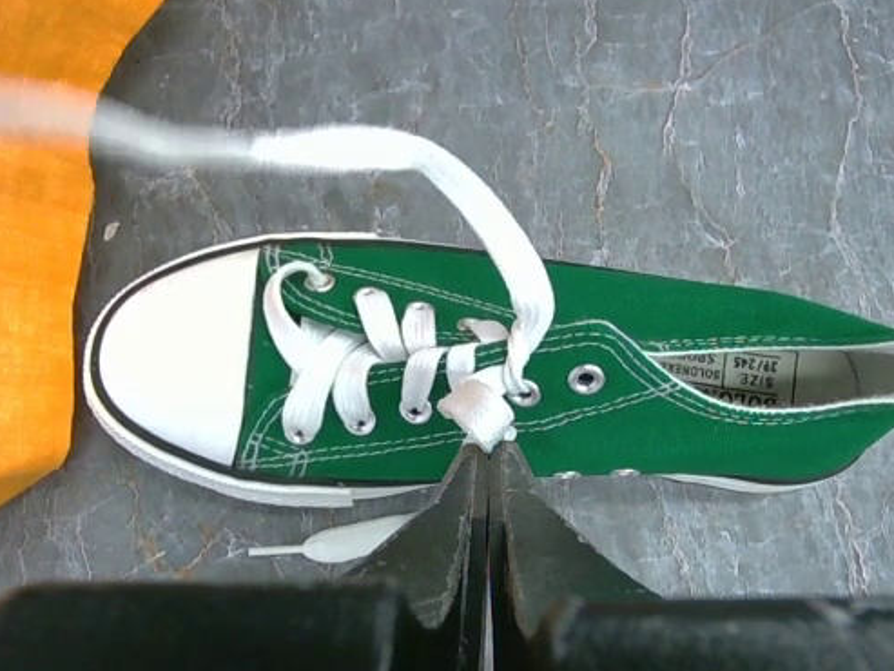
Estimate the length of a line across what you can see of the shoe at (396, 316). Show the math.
True size ≈ 23.2 cm
Edge pixels: (100, 316), (855, 316)
Size in pixels = 855 - 100 = 755 px
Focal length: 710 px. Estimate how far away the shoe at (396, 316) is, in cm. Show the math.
Distance = focal length · true size / size in pixels = 710 · 23.2 / 755 = 21.8 cm
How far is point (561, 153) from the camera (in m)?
0.280
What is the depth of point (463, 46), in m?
0.289
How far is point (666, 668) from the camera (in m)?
0.031
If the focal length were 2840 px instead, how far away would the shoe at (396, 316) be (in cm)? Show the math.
Distance = focal length · true size / size in pixels = 2840 · 23.2 / 755 = 87.3 cm
